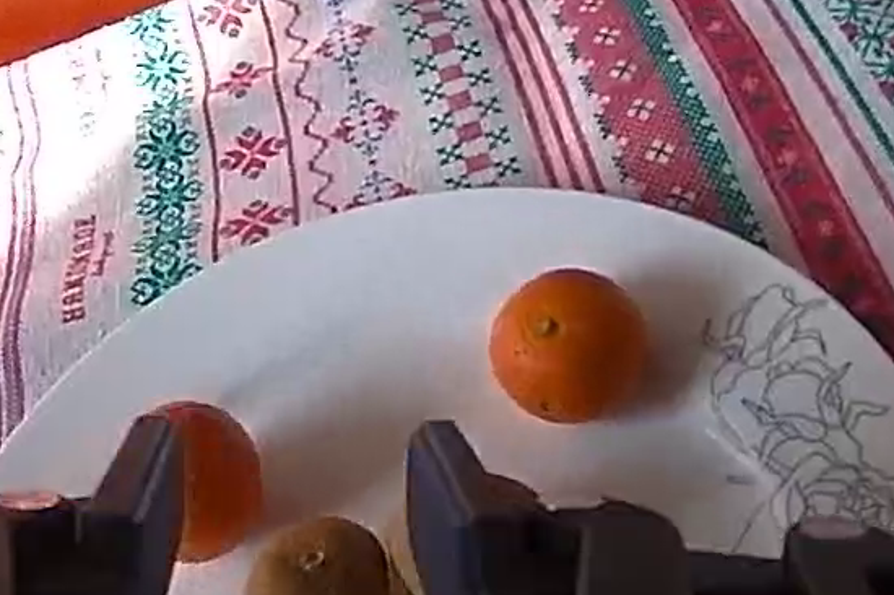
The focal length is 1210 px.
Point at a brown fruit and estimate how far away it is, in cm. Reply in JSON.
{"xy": [312, 592], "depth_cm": 20.0}
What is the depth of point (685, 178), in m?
0.264
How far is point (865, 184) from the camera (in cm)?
24.0
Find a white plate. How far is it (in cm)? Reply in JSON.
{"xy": [340, 335], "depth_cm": 26.4}
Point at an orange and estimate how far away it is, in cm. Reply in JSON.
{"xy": [564, 343], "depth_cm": 21.7}
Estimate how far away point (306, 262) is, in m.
0.276
